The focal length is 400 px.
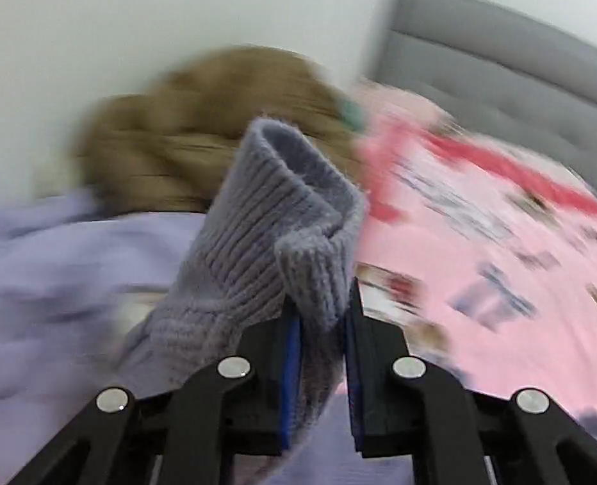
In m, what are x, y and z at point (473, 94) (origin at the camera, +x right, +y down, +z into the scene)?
(0.740, -0.616, 1.469)

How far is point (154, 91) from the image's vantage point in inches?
19.78

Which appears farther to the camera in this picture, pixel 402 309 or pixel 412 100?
pixel 412 100

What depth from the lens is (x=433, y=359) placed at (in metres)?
0.486

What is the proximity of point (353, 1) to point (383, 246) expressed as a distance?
915mm

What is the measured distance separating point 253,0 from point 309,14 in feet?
0.931

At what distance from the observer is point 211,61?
585mm

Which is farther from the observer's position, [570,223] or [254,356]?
[570,223]

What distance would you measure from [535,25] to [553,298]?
1347 mm

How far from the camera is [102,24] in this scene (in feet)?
1.353

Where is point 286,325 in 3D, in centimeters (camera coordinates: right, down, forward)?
(-0.3, 2.1, 9.9)

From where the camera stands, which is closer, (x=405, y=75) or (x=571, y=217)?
(x=571, y=217)

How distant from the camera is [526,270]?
28.56 inches

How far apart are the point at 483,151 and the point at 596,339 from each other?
0.840m

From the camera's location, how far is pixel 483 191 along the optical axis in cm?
105.7

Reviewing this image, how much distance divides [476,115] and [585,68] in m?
0.574

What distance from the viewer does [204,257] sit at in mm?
142

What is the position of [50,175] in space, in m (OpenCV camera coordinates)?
(-0.337, -0.079, 0.452)

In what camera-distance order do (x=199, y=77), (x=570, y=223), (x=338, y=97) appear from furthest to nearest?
(x=570, y=223) > (x=338, y=97) > (x=199, y=77)

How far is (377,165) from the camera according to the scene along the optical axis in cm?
103.2

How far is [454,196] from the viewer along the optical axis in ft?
3.203

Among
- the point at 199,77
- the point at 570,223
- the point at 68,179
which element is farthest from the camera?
the point at 570,223

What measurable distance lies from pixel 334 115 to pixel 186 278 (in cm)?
65.3
